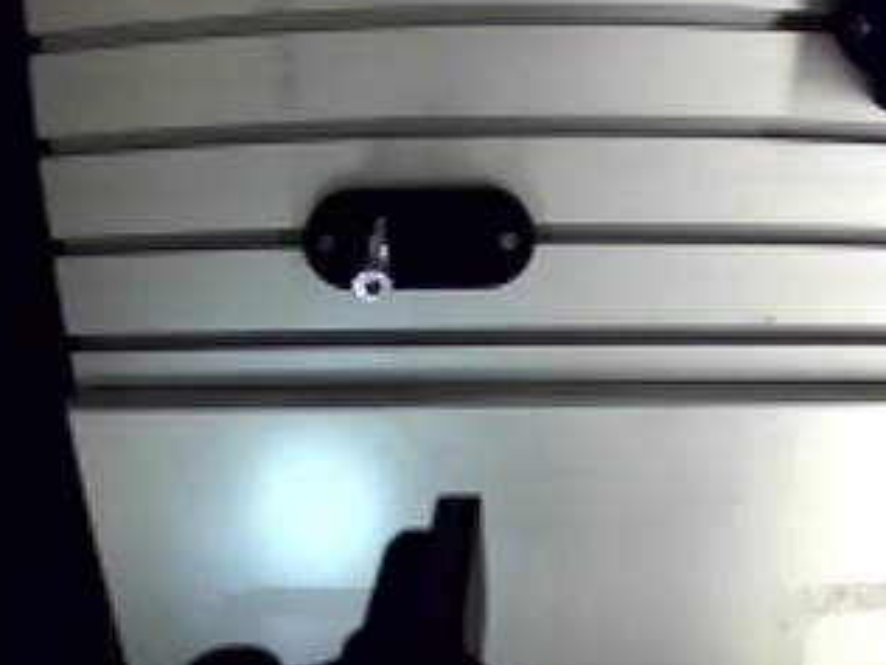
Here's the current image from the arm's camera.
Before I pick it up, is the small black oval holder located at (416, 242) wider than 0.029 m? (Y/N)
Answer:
Y
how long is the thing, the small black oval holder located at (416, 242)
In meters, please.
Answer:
0.106 m
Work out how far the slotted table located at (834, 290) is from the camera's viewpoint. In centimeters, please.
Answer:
50.2 cm
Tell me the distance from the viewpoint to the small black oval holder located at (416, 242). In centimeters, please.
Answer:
46.6 cm
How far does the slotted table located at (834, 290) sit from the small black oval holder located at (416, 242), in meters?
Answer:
0.198 m
